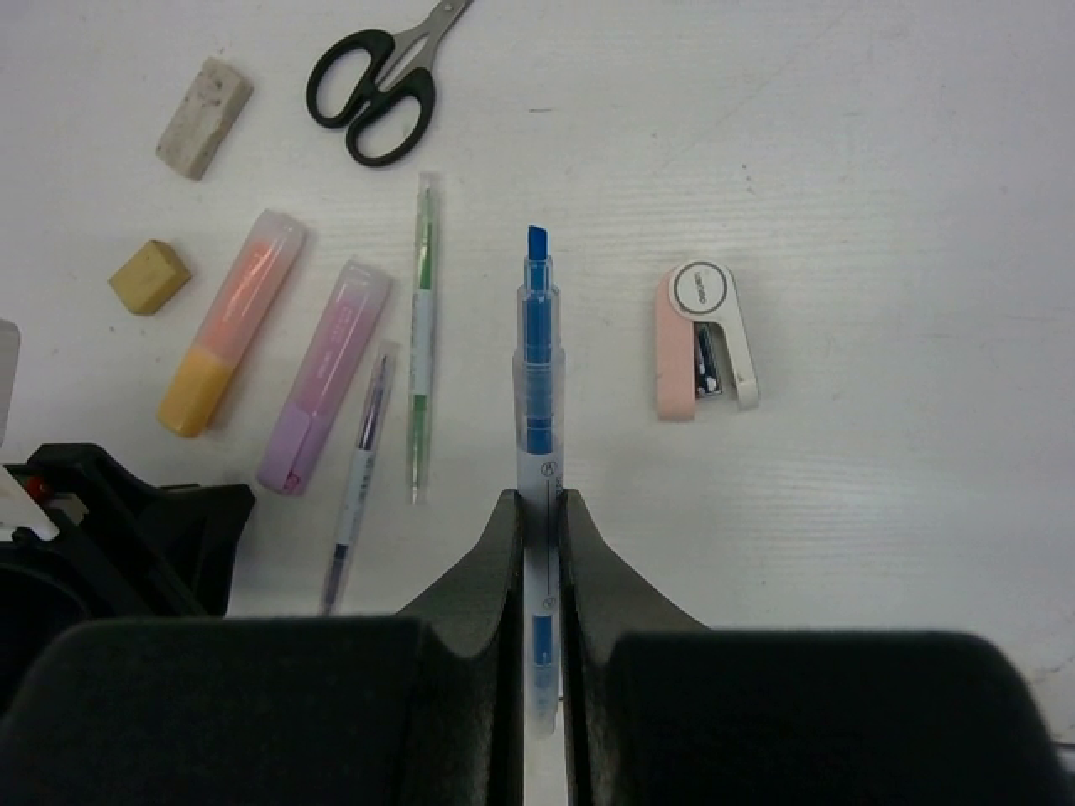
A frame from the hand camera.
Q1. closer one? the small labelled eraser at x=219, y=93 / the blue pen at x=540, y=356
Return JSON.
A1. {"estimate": "blue pen"}

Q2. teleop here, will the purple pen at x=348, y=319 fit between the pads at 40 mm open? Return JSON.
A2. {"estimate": true}

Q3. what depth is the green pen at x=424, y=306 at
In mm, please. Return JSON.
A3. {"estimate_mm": 303}

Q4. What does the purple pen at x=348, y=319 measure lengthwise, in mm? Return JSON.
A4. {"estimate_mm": 115}

